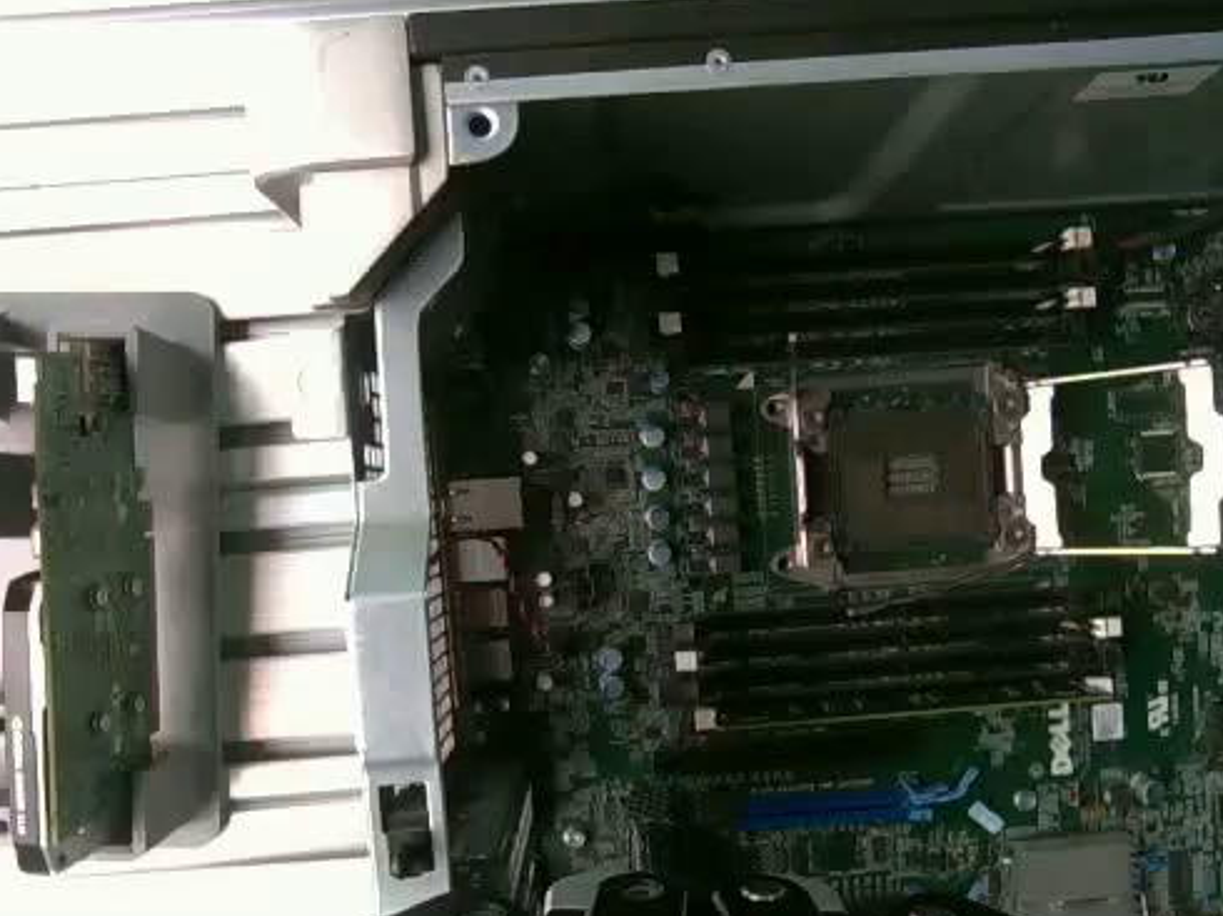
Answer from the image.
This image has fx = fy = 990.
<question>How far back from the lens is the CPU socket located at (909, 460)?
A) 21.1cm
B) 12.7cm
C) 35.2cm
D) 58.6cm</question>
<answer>C</answer>
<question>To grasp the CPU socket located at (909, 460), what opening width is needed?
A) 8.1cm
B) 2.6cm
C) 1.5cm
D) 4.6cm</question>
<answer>A</answer>
